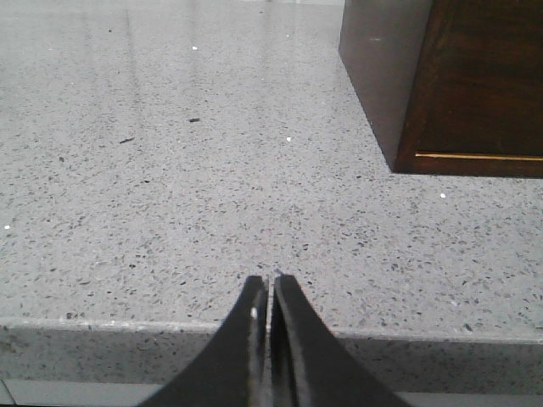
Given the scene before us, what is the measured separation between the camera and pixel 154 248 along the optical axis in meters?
0.205

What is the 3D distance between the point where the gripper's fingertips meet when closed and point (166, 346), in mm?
78

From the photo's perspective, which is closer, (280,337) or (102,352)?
(280,337)

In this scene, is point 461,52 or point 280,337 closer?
point 280,337

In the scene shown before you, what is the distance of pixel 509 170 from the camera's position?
25.8cm

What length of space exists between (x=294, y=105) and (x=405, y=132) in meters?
0.124

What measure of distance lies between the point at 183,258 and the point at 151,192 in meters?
0.059

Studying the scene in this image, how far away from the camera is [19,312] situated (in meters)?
0.174

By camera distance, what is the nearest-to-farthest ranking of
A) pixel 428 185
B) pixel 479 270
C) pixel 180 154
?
1. pixel 479 270
2. pixel 428 185
3. pixel 180 154

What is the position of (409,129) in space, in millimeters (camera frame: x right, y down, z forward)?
(81, -34, 246)

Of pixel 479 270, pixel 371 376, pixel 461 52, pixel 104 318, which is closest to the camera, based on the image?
pixel 371 376

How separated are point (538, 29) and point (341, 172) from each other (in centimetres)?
12.6

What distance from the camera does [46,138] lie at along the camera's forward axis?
291mm

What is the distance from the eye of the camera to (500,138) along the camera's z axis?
249mm

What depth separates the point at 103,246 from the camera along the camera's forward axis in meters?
0.206

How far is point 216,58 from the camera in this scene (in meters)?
0.445

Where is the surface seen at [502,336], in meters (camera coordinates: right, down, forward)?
(0.092, 0.060, 0.168)

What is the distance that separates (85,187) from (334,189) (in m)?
0.146

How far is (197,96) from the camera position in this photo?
362 mm

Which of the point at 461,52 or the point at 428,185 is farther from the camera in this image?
the point at 428,185

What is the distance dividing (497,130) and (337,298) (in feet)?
0.479

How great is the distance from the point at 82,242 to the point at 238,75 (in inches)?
9.76

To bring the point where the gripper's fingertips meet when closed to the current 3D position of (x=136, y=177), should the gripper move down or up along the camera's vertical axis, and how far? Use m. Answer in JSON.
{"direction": "up", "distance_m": 0.038}

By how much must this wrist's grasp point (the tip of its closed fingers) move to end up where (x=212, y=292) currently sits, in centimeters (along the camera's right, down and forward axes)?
(-2.6, 1.3, 6.7)

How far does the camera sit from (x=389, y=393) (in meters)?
0.064

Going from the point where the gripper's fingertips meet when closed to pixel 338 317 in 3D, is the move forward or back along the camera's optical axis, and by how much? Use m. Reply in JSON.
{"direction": "forward", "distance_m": 0.058}

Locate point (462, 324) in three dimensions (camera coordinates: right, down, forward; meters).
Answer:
(0.078, 0.056, 0.172)
